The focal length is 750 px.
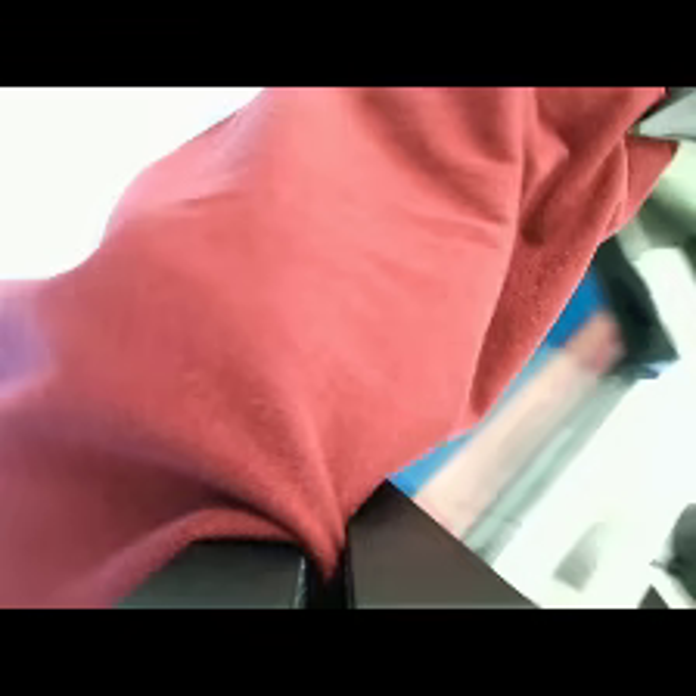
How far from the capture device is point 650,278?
2.332ft

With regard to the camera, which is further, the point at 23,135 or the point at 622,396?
the point at 622,396

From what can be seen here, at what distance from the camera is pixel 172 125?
527 mm

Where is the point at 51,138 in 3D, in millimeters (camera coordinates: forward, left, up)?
(480, 176, 143)

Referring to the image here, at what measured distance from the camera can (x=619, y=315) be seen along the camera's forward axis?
2.386 ft

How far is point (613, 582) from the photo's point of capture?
0.643 meters

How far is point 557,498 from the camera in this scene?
0.649 metres

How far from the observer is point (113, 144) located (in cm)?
50.2

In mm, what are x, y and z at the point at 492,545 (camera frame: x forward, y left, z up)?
(605, -136, -150)

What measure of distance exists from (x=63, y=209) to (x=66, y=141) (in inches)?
1.84

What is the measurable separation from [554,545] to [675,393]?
24.0 centimetres

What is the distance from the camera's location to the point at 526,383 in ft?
2.180

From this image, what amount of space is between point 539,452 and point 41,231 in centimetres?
43.9

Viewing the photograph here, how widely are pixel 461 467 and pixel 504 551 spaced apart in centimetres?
7.8

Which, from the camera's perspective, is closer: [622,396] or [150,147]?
[150,147]

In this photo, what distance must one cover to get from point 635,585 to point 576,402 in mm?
166

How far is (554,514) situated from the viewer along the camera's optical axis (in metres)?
0.643

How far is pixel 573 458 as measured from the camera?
0.670 metres

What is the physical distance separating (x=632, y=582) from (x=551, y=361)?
0.667ft

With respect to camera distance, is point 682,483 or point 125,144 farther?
point 682,483

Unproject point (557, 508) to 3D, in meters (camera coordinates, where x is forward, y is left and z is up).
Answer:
(0.646, -0.202, -0.128)
